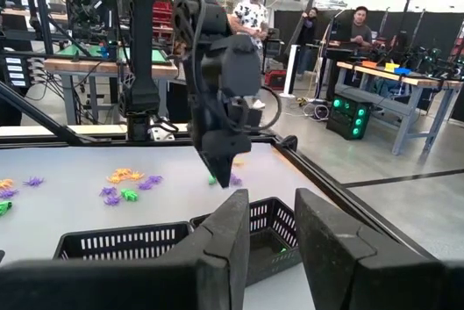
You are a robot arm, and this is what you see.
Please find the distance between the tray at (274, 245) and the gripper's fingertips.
35.8 centimetres
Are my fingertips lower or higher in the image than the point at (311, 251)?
higher
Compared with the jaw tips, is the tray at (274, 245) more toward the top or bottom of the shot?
bottom
